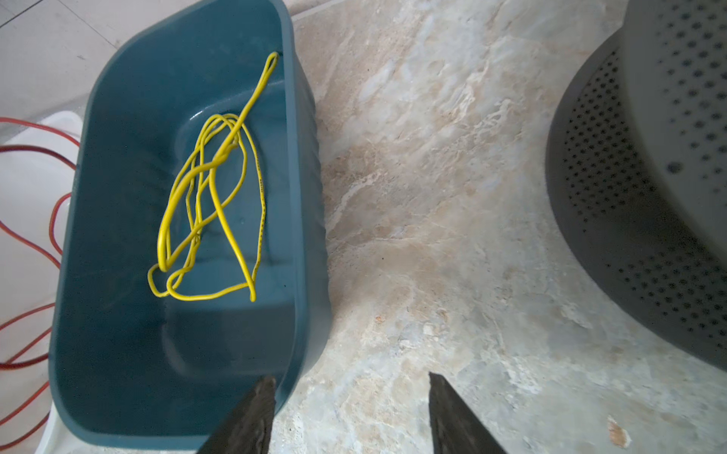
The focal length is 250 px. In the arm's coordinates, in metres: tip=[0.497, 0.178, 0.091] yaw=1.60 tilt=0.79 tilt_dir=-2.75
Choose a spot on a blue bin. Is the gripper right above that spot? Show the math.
Blue bin: at (155, 364)
Going straight down, the gripper lands at: (384, 361)
Error right in the image ≈ -0.152 m
Error up in the image ≈ -0.004 m
Image right, in the arm's axes = (cos(yaw), sin(yaw)) = (cos(1.60), sin(1.60)) = (-0.029, 1.000)
Image up, in the arm's axes = (-sin(yaw), cos(yaw)) = (-1.000, -0.029)
Move = error right · image right + error up · image up = -0.152 · (-0.029, 1.000) + (-0.004) · (-1.000, -0.029) = (0.008, -0.152) m
Target = tip + move = (0.497, 0.178) + (0.008, -0.152) = (0.505, 0.026) m
Length of the move = √(0.008² + (-0.152)²) = 0.152 m
Lined up (within 0.02 m)? 0.152 ≥ 0.02, so no
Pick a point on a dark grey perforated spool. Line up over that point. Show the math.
Dark grey perforated spool: at (634, 246)
Going straight down, the gripper lands at: (384, 361)
Error right in the image ≈ 0.131 m
Error up in the image ≈ 0.056 m
Image right, in the arm's axes = (cos(yaw), sin(yaw)) = (cos(1.60), sin(1.60)) = (-0.029, 1.000)
Image up, in the arm's axes = (-sin(yaw), cos(yaw)) = (-1.000, -0.029)
Move = error right · image right + error up · image up = 0.131 · (-0.029, 1.000) + 0.056 · (-1.000, -0.029) = (-0.060, 0.129) m
Target = tip + move = (0.497, 0.178) + (-0.060, 0.129) = (0.437, 0.307) m
Length of the move = √((-0.060)² + 0.129²) = 0.142 m
Lined up to begin with (within 0.02 m)? 0.142 ≥ 0.02, so no
